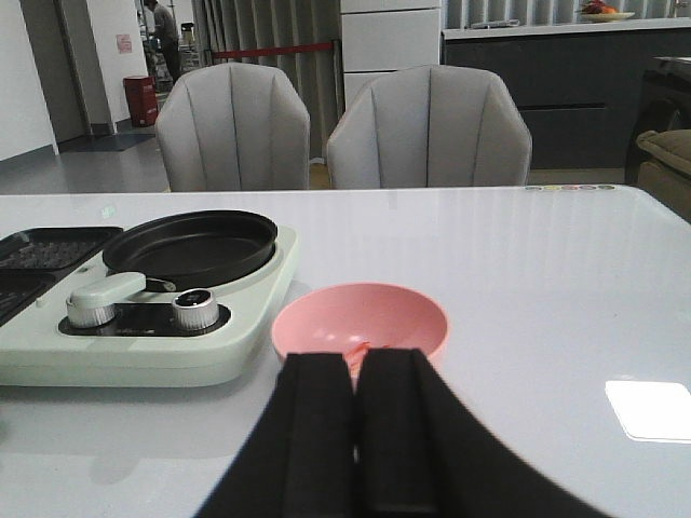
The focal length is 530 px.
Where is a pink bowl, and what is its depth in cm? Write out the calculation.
Pixel: (335, 318)
Edge pixels: (276, 319), (447, 325)
Apparent span = √((447 − 276)² + (325 − 319)²) = 171 px
Physical span ≈ 12.9 cm
Depth = focal length × physical span / apparent span = 530 × 12.9 / 171 = 40.0 cm
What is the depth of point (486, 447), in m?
0.078
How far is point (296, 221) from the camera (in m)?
0.789
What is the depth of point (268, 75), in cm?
178.1
